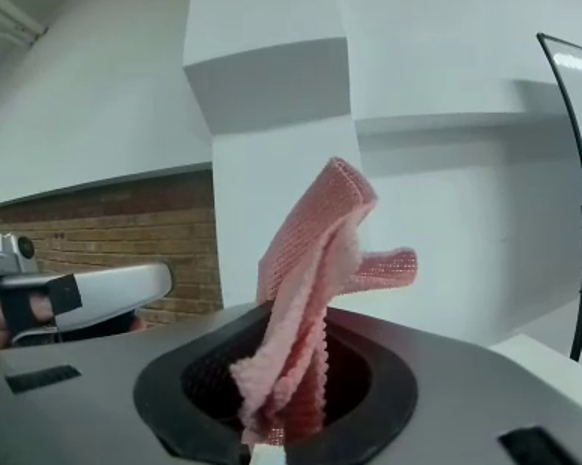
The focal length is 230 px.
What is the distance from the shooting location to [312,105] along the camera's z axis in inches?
20.37

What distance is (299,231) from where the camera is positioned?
0.11 meters

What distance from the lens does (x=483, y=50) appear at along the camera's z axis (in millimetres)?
480

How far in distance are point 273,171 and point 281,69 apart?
25.7 cm

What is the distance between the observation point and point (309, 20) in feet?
1.26

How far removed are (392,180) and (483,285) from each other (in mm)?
539

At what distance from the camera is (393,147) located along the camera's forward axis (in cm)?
69.5

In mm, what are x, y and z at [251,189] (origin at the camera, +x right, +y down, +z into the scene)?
(-106, -112, 587)

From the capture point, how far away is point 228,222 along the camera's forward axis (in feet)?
1.98

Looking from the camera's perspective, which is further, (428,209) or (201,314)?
(201,314)

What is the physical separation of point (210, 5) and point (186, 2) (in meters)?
0.48

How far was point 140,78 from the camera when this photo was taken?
657mm

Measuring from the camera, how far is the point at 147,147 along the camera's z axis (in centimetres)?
66.8

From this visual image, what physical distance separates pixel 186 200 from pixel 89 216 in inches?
22.15

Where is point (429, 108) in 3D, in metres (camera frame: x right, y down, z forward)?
(0.407, -0.343, 0.528)

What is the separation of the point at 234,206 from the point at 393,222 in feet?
1.67

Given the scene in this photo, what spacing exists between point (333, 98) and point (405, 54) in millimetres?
321

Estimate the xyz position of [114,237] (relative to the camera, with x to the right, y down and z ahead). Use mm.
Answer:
(-766, 51, 858)

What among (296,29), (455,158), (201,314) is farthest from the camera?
(201,314)

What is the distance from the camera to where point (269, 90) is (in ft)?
1.59

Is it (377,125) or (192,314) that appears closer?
(377,125)

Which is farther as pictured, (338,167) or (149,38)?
(149,38)

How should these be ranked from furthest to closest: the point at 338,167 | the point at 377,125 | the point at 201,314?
the point at 201,314
the point at 377,125
the point at 338,167
